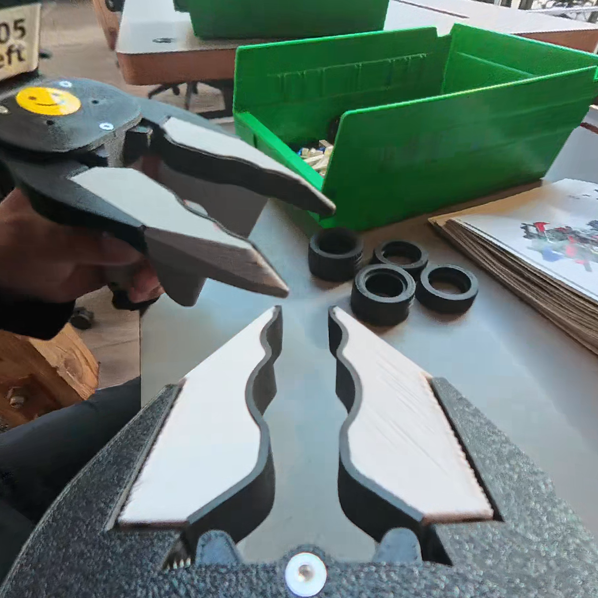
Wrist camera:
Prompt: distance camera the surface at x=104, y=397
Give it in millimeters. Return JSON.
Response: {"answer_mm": 367}

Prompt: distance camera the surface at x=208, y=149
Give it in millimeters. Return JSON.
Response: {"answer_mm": 202}

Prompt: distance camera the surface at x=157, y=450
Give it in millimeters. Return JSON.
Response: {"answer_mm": 72}

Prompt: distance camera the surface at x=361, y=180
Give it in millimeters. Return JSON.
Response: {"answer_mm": 289}

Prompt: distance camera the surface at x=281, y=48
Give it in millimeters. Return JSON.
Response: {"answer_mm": 399}

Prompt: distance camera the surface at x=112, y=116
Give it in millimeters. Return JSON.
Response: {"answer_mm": 192}

